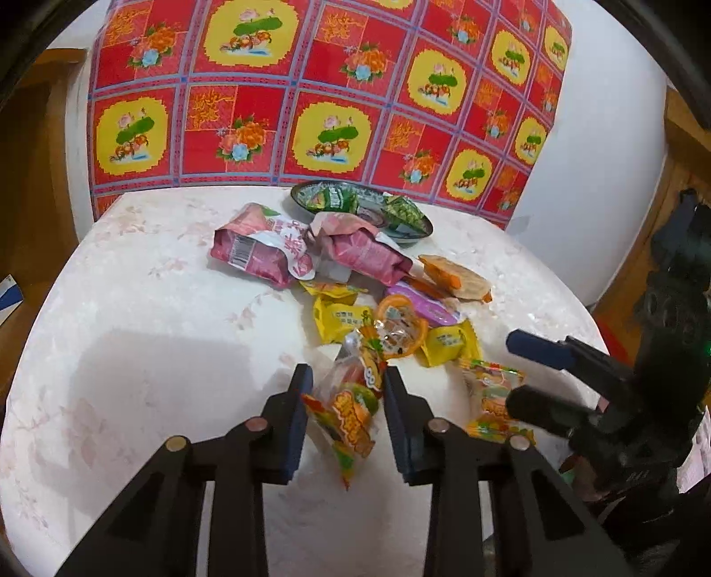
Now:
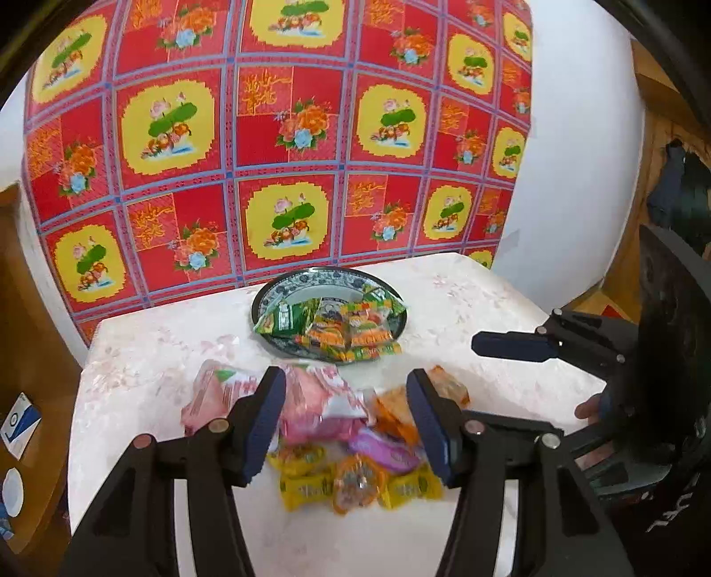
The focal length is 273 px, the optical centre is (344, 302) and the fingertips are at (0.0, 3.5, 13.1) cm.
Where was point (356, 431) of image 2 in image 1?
[395, 280]
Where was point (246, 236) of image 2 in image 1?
[292, 140]
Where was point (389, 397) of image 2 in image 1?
[434, 259]
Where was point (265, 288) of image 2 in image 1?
[303, 184]
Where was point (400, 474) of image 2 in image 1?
[439, 327]
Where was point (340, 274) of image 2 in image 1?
[371, 194]
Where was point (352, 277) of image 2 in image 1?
[381, 198]
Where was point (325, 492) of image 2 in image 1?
[365, 324]
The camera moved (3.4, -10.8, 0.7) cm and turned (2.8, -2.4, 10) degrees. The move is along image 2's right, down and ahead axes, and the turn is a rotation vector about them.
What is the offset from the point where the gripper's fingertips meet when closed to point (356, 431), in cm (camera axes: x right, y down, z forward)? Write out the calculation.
Match in image 1: (395, 280)
Lens distortion: too large to triangulate
Depth ≈ 18.1 cm
Right of the camera ≈ 0.8 cm
Down from the camera ≈ 9.3 cm
Offset = (right, down, depth) − fingertips = (0.8, 9.3, 18.1) − (0.0, 3.5, 13.1) = (0.8, 5.8, 5.0) cm
Between the fingers? no
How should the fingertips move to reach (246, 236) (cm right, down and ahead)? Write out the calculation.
Match in image 1: (292, 140)
Lens distortion: too large to triangulate
Depth ≈ 33.4 cm
Right of the camera ≈ -12.8 cm
Down from the camera ≈ -8.6 cm
Offset = (right, down, depth) − fingertips = (-12.8, -8.6, 33.4) − (0.0, 3.5, 13.1) = (-12.8, -12.1, 20.3) cm
Between the fingers? no
